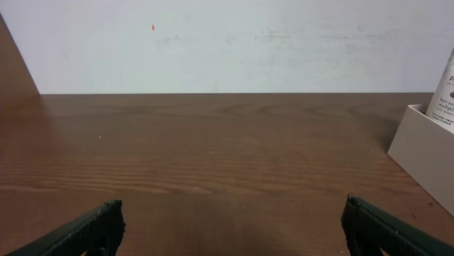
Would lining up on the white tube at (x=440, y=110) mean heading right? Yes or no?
yes
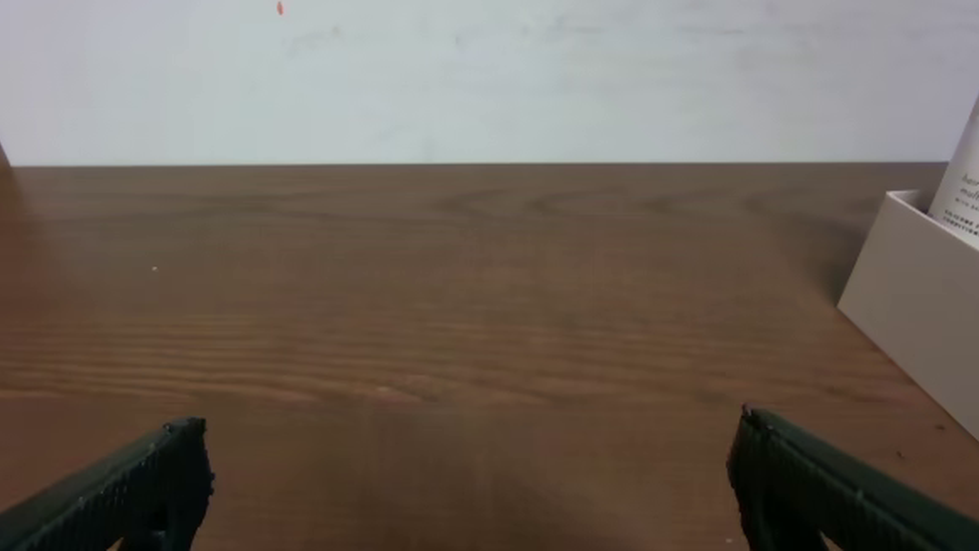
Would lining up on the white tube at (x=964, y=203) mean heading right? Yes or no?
yes
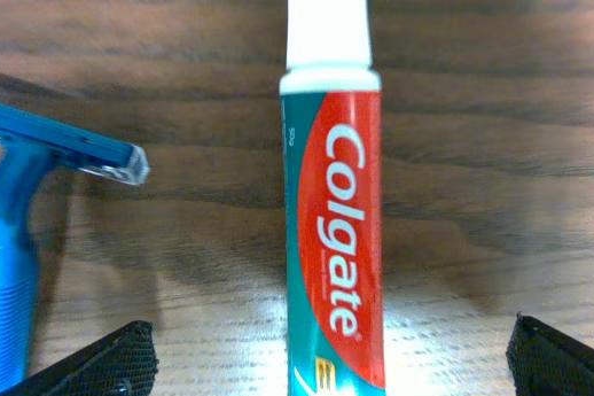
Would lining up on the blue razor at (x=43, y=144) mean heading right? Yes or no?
no
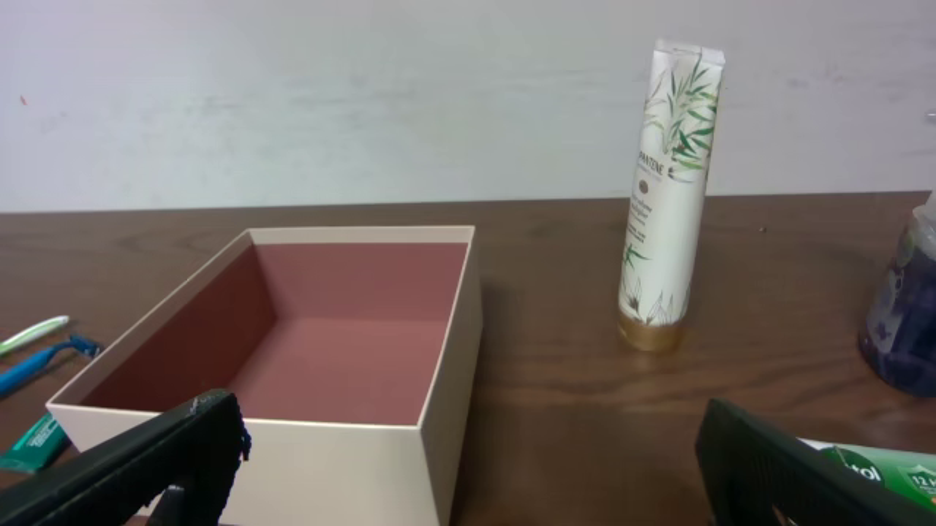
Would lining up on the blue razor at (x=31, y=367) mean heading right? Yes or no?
no
